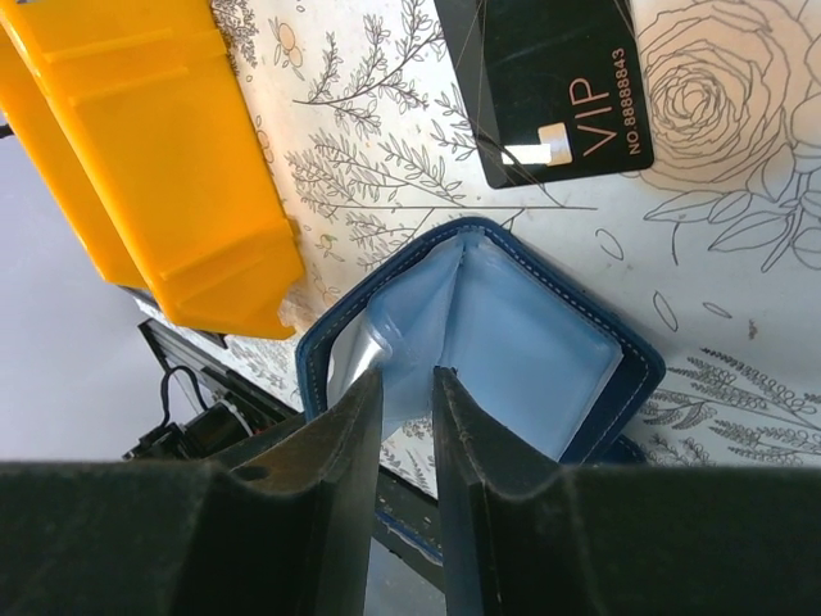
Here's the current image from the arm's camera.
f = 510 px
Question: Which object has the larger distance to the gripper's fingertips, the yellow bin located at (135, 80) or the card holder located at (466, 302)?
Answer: The yellow bin

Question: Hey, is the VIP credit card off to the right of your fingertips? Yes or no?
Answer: Yes

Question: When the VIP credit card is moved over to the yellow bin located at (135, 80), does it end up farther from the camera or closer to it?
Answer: Farther

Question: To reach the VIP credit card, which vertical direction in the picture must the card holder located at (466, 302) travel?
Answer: Up

